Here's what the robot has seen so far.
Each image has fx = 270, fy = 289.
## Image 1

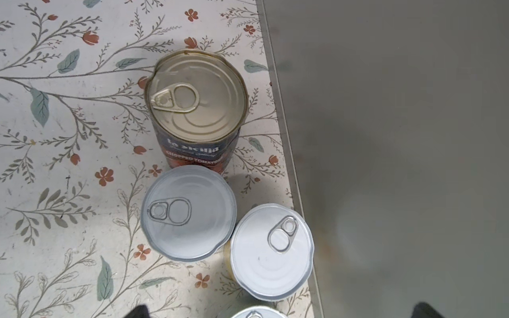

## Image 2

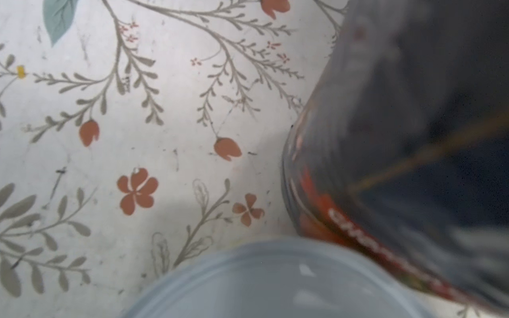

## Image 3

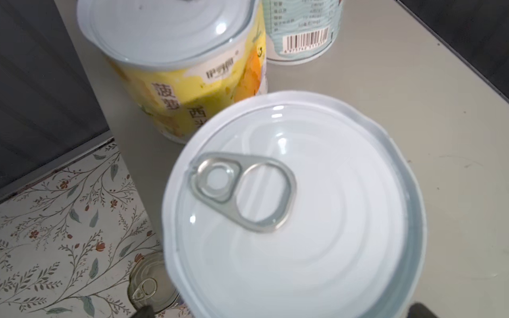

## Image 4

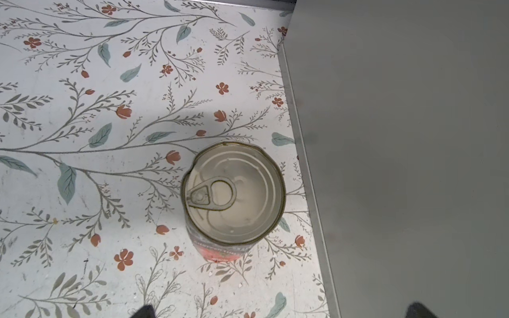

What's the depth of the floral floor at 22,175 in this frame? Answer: Approx. 0.275 m.
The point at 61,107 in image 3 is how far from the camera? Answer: Approx. 0.532 m.
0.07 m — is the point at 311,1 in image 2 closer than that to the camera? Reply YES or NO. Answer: NO.
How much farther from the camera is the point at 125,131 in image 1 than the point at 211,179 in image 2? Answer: 0.182 m.
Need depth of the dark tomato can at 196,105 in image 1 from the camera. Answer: Approx. 0.205 m.
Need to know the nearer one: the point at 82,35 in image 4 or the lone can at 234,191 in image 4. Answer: The lone can at 234,191 in image 4.
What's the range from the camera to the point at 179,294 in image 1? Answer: Approx. 0.260 m.
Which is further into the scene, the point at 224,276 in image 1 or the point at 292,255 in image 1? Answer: The point at 224,276 in image 1.
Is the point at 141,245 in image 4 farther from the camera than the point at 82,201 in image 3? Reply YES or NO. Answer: NO.
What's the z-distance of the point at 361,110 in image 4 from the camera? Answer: Approx. 0.210 m.
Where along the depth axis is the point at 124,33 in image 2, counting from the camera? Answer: Approx. 0.131 m.
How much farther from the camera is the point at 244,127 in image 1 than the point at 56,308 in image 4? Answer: 0.087 m.
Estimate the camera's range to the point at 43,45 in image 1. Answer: Approx. 0.308 m.
